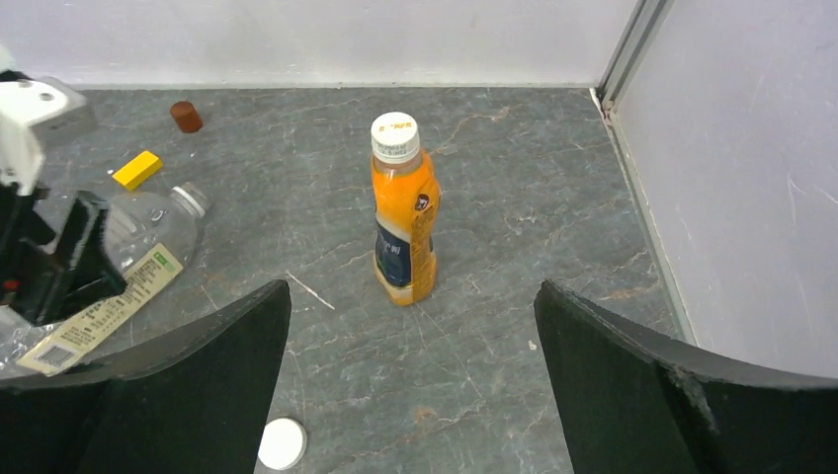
[request] Were the two exactly the same model, which would appear bigger in this gripper's view, the small dark brown cylinder at 185,117 or the loose white cap at 283,443?
[reply] the loose white cap
[request] Cropping steadily from the left border, which object starts losing pixels first: the yellow block at 137,169 or the orange bottle at 403,227?
[reply] the yellow block
[request] If the photo were a map with north at the top, would the small dark brown cylinder at 185,117 be north of the loose white cap at 283,443?
[reply] yes
[request] Sweeping the gripper from the image's left edge toward its right edge, which object does it meet first, the yellow block at 137,169 or the orange bottle at 403,227?
[reply] the yellow block
[request] If air were blown at the small dark brown cylinder at 185,117 from the outside inward toward the photo's middle, which way would the small dark brown cylinder at 185,117 be pushed, right or left?
[reply] right
[request] If a function returns true when its first argument is nearer the camera, does `check(the small dark brown cylinder at 185,117, the orange bottle at 403,227)` return true?
[reply] no
